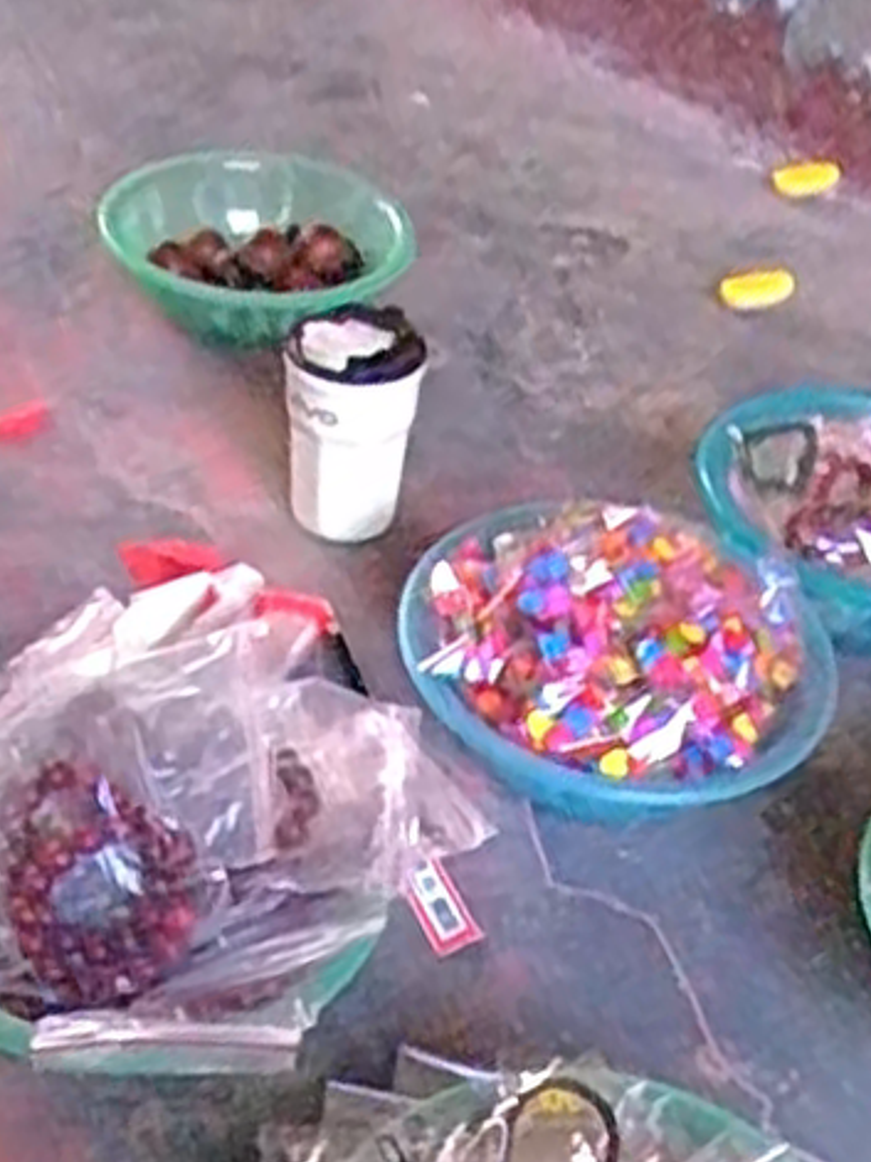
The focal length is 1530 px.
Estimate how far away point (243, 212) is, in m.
1.160
